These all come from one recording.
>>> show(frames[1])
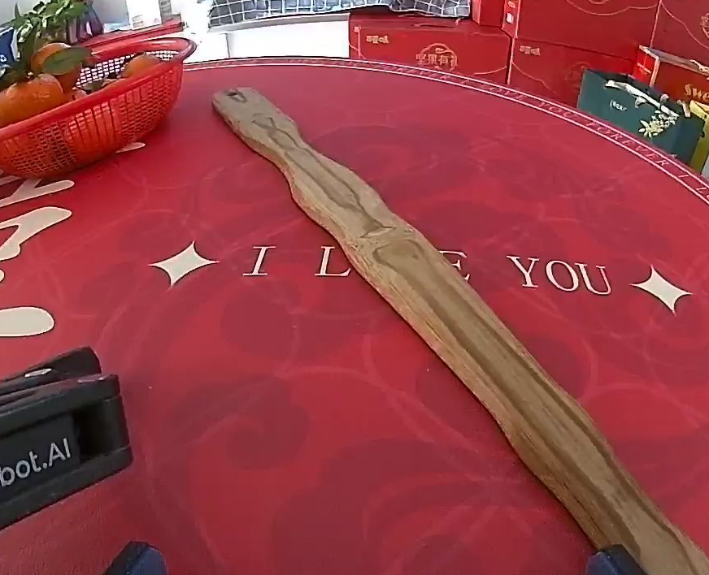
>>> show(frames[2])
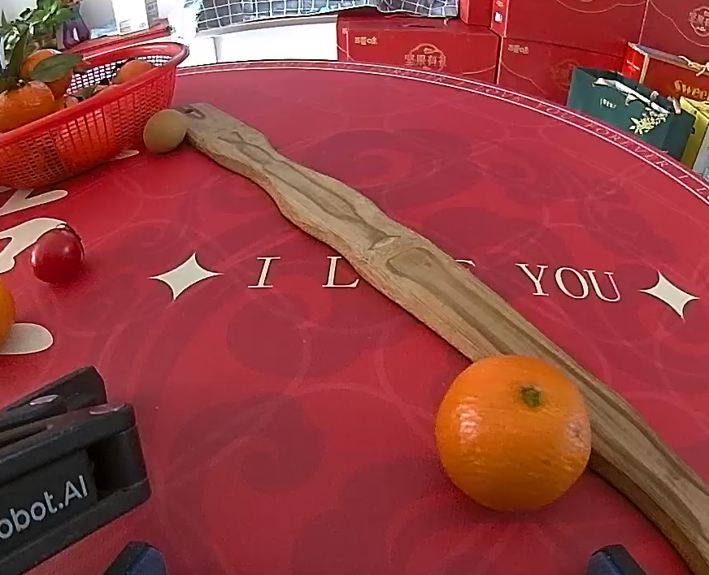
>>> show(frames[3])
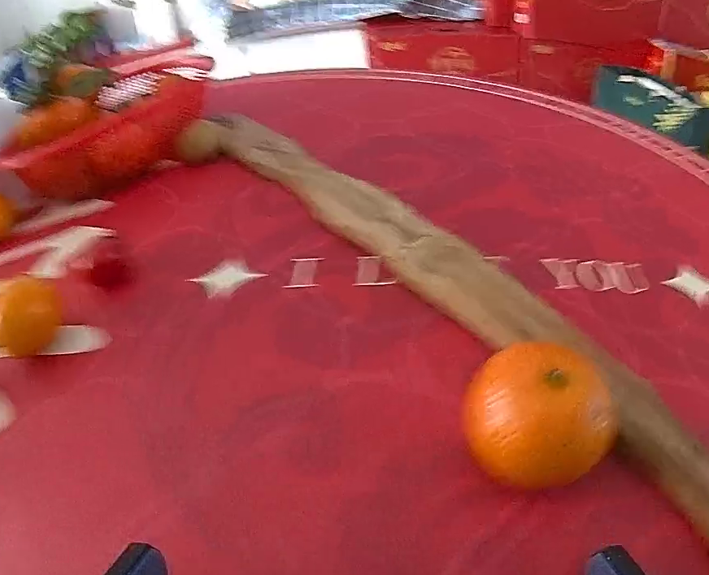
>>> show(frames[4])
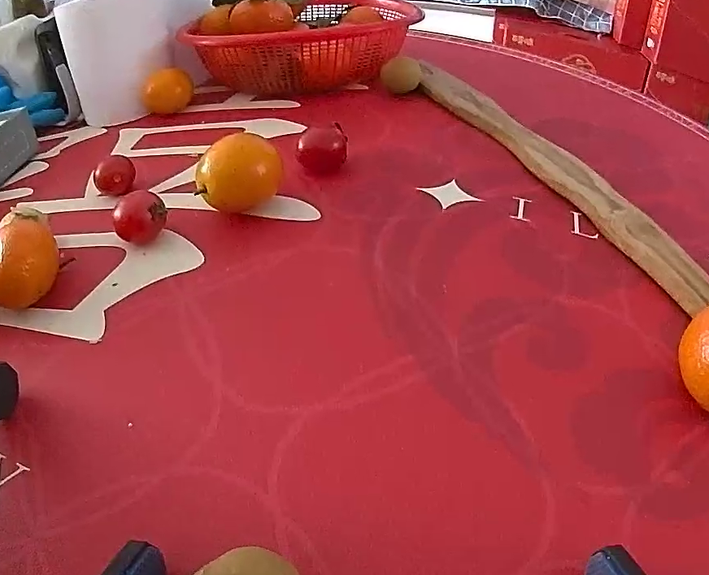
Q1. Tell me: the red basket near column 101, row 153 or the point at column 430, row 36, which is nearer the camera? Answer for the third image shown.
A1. red basket near column 101, row 153

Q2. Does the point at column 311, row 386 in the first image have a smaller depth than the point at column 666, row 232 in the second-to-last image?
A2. Yes.

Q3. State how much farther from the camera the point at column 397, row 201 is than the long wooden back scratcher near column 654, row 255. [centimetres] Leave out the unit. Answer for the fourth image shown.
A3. 3.6

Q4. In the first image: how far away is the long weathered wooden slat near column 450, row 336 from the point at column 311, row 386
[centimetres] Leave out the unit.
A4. 4.3

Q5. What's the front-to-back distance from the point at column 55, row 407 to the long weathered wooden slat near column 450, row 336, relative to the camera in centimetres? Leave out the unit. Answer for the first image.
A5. 7.1

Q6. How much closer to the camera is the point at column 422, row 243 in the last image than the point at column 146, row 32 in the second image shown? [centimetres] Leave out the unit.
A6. 122.7

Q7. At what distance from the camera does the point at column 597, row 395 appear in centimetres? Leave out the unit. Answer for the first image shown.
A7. 13.6

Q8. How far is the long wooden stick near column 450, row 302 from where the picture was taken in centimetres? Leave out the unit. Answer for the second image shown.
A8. 15.6

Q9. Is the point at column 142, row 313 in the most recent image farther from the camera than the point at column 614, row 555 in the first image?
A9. Yes.

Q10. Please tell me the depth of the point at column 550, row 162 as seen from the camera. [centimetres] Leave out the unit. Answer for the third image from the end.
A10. 25.6

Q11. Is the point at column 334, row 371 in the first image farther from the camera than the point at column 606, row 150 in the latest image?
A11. No.

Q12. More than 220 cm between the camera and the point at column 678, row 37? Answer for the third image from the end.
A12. No.

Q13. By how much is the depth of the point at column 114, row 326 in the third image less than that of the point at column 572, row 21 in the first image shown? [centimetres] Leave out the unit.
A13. 90.9

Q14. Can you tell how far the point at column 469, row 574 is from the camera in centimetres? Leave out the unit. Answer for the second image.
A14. 9.8

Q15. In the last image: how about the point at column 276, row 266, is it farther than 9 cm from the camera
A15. Yes.

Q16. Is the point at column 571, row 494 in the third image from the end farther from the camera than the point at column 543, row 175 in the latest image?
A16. No.

